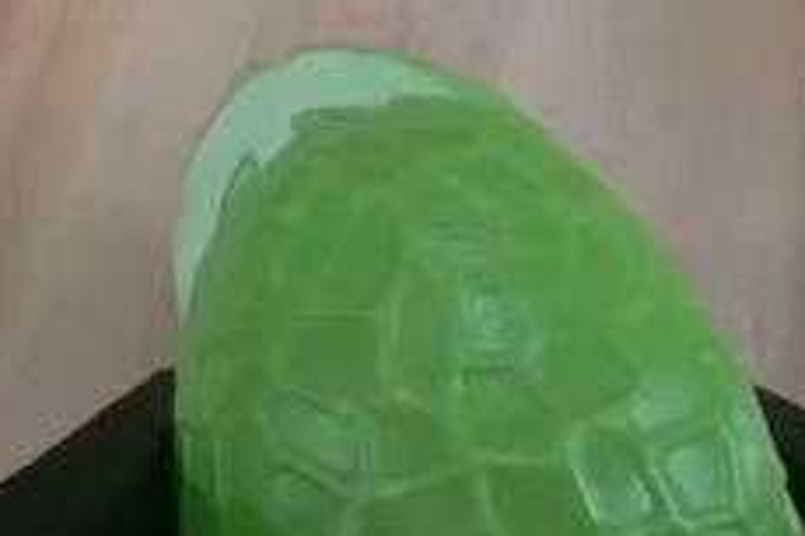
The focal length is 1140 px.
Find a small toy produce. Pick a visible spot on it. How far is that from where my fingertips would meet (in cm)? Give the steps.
Where the fingertips would meet: pixel (478, 419), depth ≈ 10.9 cm
Small toy produce: pixel (495, 530), depth ≈ 7.1 cm
Forward = object depth − fingertip depth = 7.1 − 10.9 = -3.8 cm
Right of the fingertips ≈ -0.3 cm
Down from the fingertips ≈ 0.1 cm
Total distance = √(forward² + right² + down²) = √((-3.8)² + (-0.3)² + 0.1²) = 3.8 cm
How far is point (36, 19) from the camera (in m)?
0.131
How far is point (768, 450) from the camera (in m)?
0.081
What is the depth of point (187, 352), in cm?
8.6
